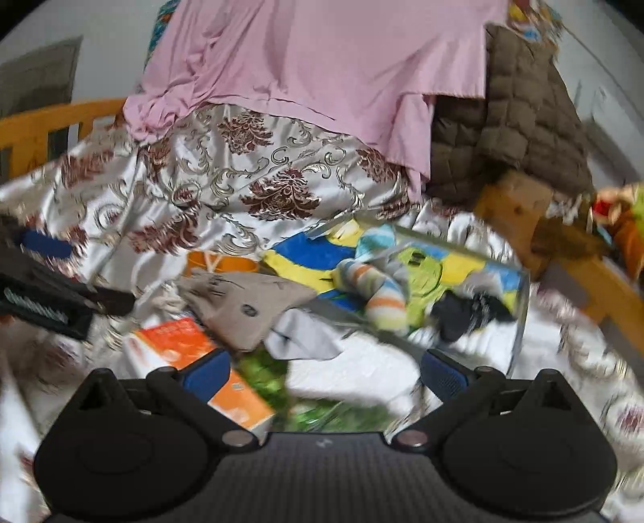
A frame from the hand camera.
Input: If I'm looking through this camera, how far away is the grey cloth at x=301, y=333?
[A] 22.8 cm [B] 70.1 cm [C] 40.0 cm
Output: [A] 22.8 cm
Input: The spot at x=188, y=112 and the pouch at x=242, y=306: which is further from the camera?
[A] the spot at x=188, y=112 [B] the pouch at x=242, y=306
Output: [A] the spot at x=188, y=112
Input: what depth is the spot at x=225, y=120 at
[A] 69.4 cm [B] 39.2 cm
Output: [A] 69.4 cm
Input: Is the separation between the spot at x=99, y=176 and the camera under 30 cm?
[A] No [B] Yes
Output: [A] No
